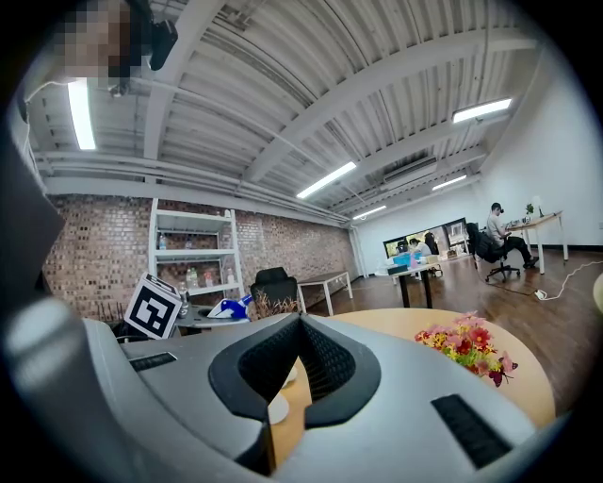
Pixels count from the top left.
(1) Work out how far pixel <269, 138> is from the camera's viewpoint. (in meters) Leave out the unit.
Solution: 1.82
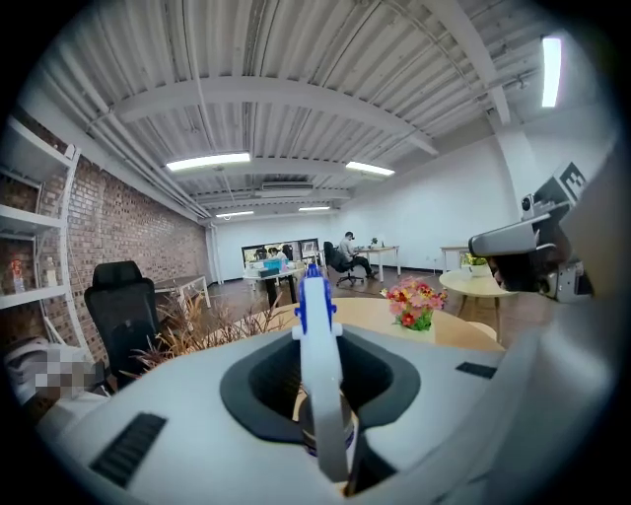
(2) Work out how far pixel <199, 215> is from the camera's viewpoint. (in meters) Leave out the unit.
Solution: 3.81
